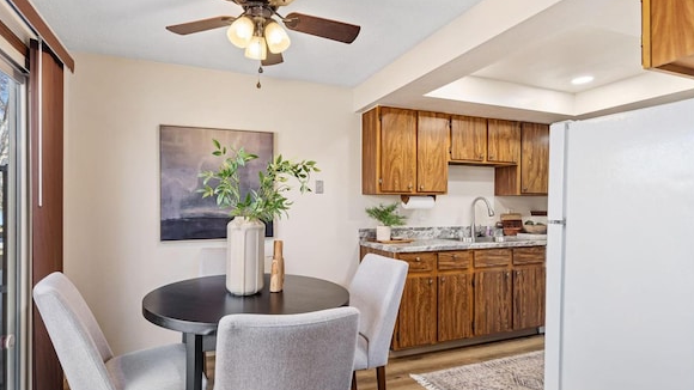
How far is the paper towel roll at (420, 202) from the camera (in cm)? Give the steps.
Edges: (401, 202), (435, 202)
True size ≈ 32.8 cm
Apparent size = 435 - 401 = 34 px
Focal length ≈ 370 px
Distance = focal length · true size / apparent size = 370 · 32.8 / 34 = 356.9 cm
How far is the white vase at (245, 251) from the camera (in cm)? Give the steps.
Edges: (246, 217), (244, 296)
True size ≈ 38.9 cm
Apparent size = √((246 - 244)² + (296 - 217)²) = 79 px
Distance = focal length · true size / apparent size = 370 · 38.9 / 79 = 182.2 cm
